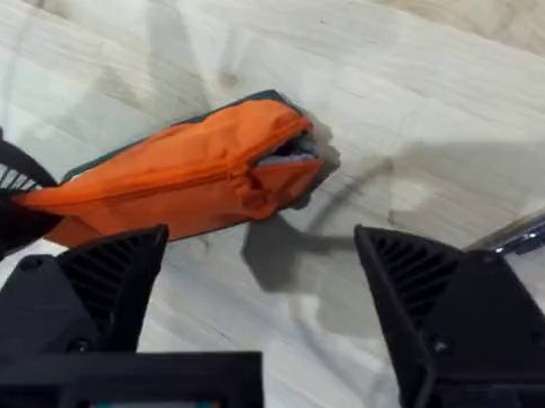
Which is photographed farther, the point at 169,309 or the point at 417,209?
the point at 169,309

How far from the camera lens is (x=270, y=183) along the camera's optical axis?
24.1 cm

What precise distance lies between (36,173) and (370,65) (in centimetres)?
24.4

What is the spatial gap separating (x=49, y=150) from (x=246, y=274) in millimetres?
218

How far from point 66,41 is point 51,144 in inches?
3.66

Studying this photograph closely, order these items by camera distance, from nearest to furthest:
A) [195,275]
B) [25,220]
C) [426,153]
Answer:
[25,220] < [426,153] < [195,275]

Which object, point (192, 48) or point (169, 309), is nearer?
point (192, 48)

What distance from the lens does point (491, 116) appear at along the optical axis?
0.271 m

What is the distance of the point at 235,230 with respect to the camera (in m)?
0.328

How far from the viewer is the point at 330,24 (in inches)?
11.57

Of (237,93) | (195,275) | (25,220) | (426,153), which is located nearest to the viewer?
(25,220)

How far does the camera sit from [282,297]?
1.058 ft

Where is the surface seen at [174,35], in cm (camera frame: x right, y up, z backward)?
(-7.9, 13.6, -32.9)

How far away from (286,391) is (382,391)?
7.3 centimetres

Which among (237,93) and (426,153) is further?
(237,93)

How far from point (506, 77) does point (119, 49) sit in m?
0.292

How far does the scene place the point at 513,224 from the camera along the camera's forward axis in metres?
0.272

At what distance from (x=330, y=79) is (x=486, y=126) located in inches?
4.20

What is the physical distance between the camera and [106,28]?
346 mm

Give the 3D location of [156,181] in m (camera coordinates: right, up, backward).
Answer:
(-0.067, 0.013, -0.236)

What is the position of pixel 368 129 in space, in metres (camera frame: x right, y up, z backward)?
(0.067, 0.052, -0.293)

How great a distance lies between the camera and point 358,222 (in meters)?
0.301

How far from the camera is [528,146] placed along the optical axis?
0.875ft
